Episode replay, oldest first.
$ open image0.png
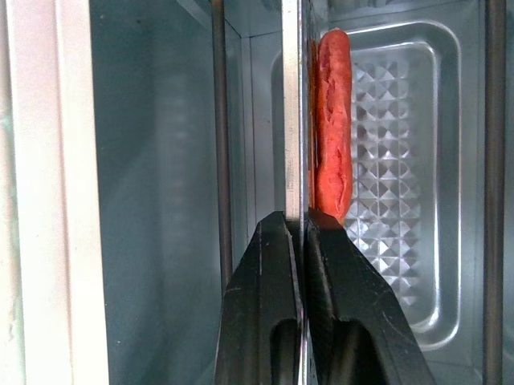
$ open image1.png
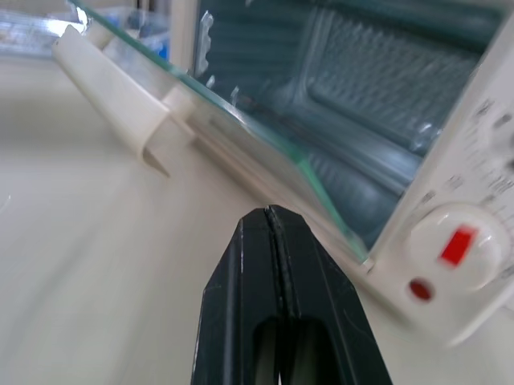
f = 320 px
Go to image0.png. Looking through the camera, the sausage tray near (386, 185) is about 25.5 cm away.
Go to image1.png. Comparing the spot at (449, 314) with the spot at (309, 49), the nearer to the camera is the spot at (449, 314).
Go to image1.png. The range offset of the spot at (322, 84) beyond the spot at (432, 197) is 25.5 cm.
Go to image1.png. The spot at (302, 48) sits 40.6 cm from the camera.
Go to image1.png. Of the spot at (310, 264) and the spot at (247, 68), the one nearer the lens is the spot at (310, 264).
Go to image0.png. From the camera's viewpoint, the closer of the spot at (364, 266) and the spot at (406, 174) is the spot at (364, 266).
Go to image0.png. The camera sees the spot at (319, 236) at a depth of 7.4 cm.
